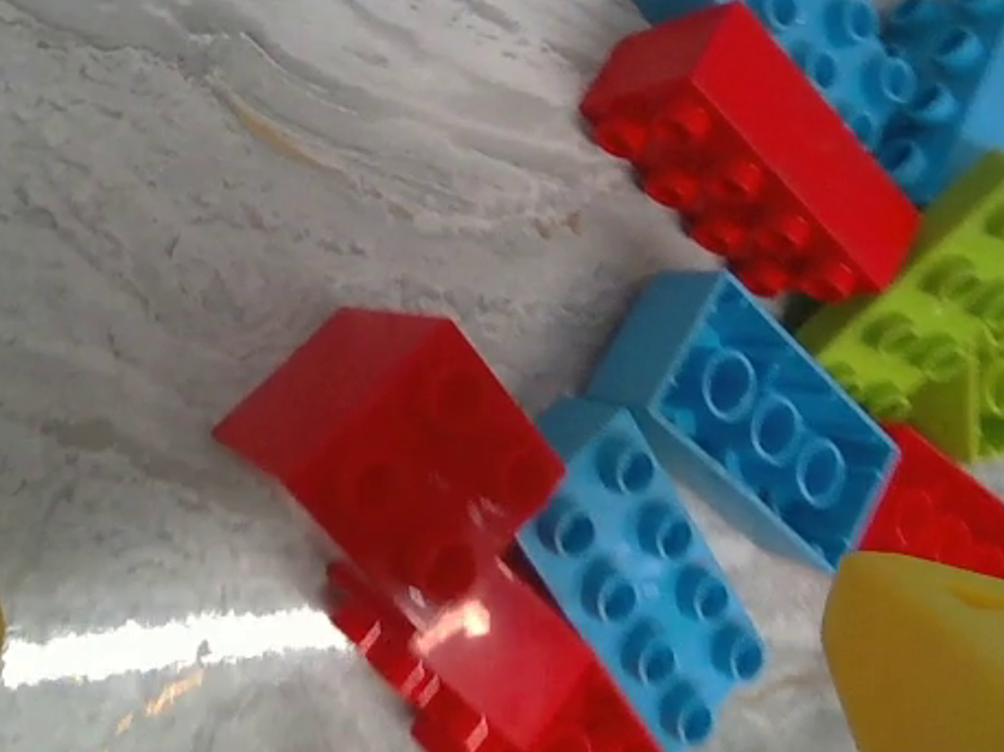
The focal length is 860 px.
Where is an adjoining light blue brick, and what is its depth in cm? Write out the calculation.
Location: (641, 593)
Edges: (540, 419), (714, 723)
Apparent size = sqrt((714 - 540)^2 + (723 - 419)^2) = 350 px
Real size ≈ 6.5 cm
Distance from the camera = focal length * real size / apparent size = 860 * 6.5 / 350 = 16.0 cm
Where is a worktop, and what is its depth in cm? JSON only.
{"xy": [14, 79], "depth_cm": 12.8}
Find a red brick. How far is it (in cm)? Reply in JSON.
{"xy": [390, 433], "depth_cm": 11.3}
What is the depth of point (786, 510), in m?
0.178
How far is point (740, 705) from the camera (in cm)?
19.5
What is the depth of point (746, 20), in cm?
15.0
